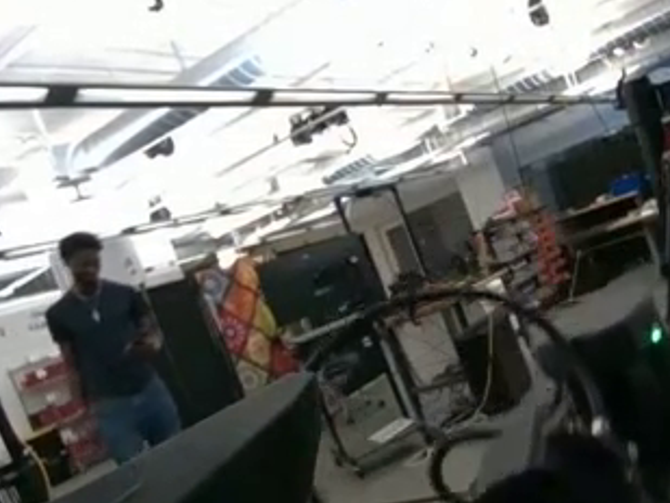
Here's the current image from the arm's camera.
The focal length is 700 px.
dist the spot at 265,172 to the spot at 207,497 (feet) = 18.2
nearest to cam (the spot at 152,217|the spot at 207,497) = spot at 207,497
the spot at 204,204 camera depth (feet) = 18.3
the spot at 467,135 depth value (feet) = 17.4
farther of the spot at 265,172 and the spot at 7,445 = spot at 265,172
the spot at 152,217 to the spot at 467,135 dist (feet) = 7.9
